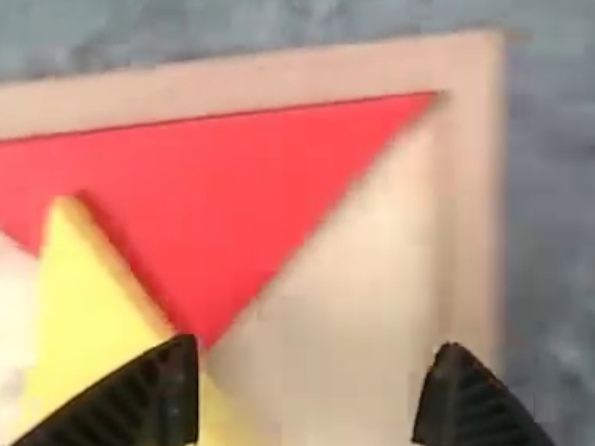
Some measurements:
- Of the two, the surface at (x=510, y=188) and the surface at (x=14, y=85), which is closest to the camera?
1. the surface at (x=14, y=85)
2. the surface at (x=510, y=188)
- 1.
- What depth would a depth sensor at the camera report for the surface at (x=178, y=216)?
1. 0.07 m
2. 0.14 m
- 2.
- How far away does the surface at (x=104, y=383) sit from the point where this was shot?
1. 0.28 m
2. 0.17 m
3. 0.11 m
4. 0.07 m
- 3.
